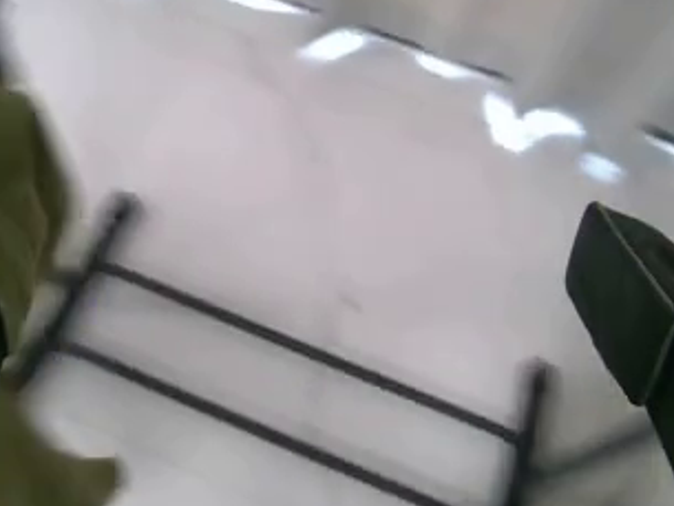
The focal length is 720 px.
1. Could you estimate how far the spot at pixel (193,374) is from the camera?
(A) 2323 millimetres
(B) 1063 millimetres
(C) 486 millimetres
(B) 1063 millimetres
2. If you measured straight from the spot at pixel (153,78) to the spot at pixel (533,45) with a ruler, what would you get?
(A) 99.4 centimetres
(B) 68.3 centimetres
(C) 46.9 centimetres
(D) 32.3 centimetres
(B) 68.3 centimetres
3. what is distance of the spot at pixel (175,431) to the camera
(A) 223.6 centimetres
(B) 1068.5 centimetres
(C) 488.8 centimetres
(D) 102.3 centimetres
(D) 102.3 centimetres
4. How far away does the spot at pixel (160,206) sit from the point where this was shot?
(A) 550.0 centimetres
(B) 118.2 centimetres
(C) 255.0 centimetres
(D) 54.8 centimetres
(B) 118.2 centimetres
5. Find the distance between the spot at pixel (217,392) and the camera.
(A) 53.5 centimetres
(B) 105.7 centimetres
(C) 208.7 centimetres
(B) 105.7 centimetres
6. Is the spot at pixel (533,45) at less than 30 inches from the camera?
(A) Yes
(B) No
(B) No
